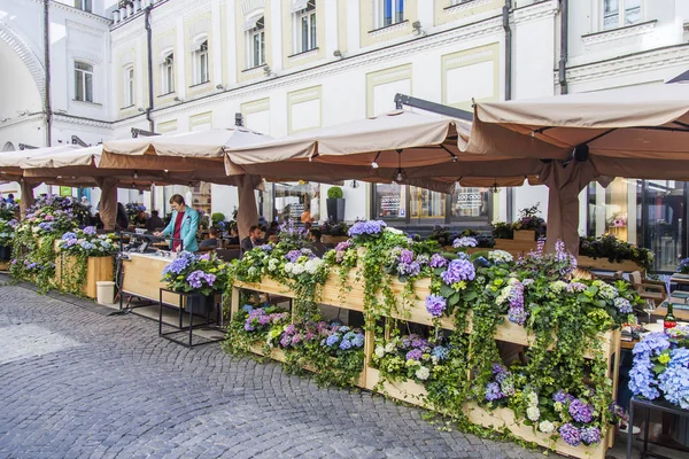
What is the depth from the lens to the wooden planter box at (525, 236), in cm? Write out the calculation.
Edges: (513, 235), (535, 235)
Actual span across the line of sight: about 38.5 cm
Span in pixels = 535 - 513 = 22 px
Focal length: about 490 px
Distance = focal length * actual span / span in pixels = 490 * 38.5 / 22 = 857.5 cm
